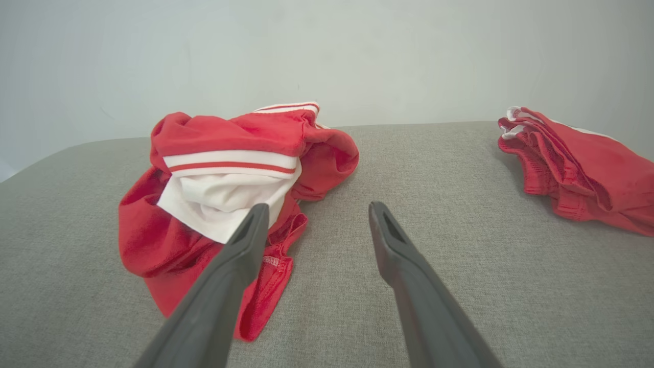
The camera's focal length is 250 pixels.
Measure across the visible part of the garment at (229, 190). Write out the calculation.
True size ~ 18.9 cm
Opposite edges: (161, 310), (279, 105)
Apparent size = sqrt((279 - 161)**2 + (310 - 105)**2) = 237 px
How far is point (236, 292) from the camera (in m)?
0.077
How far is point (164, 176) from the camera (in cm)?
18.8
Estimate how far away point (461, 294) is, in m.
0.176
